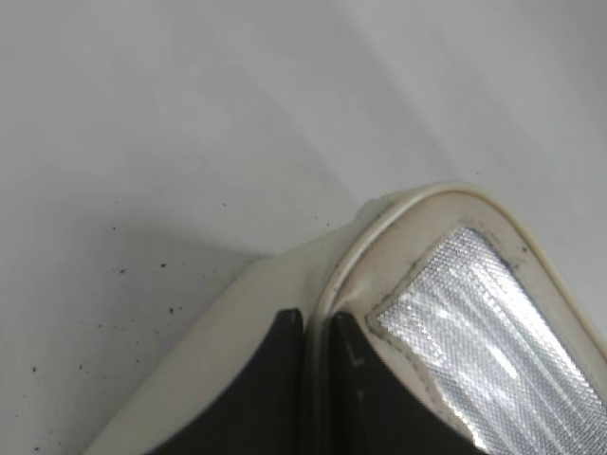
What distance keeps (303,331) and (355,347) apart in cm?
1.4

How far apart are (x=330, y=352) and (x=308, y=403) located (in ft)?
0.04

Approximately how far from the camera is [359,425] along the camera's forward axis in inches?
2.73

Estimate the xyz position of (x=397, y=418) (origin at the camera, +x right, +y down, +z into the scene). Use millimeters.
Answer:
(14, 31, 71)

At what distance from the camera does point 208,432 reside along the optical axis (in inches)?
2.62

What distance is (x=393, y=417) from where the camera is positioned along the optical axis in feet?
0.23

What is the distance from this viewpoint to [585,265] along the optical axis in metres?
0.27

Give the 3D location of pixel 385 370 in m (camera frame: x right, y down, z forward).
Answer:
(0.015, 0.029, 0.087)

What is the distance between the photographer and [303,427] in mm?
96

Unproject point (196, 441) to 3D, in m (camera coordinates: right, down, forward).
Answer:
(-0.015, 0.031, 0.064)

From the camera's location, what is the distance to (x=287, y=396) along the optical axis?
0.257 ft

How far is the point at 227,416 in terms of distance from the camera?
7.1cm

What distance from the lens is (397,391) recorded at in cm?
7.9

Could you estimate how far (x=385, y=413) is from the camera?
0.07m
